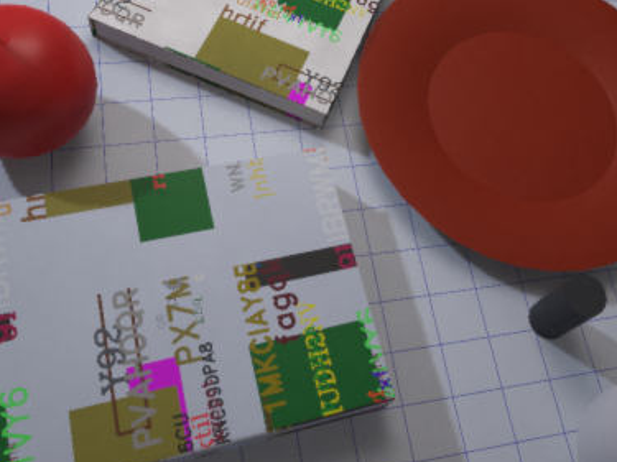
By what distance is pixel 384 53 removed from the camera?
448 millimetres

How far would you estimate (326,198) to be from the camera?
0.39 m

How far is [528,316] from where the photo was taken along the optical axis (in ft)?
1.34

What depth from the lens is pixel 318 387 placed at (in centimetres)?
35.4

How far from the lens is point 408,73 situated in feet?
1.48

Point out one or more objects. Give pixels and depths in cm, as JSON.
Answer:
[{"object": "cylinder", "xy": [568, 306], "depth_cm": 36.2}, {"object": "plate", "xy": [527, 119], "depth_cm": 45.3}, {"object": "book", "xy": [135, 329], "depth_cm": 35.5}]

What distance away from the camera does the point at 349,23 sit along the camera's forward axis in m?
0.45

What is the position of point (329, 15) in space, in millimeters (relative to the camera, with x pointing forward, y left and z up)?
(447, -13, 135)

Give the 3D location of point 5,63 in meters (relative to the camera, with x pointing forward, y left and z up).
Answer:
(0.350, 0.143, 0.080)

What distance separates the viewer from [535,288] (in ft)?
1.36

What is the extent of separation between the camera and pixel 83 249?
367 millimetres
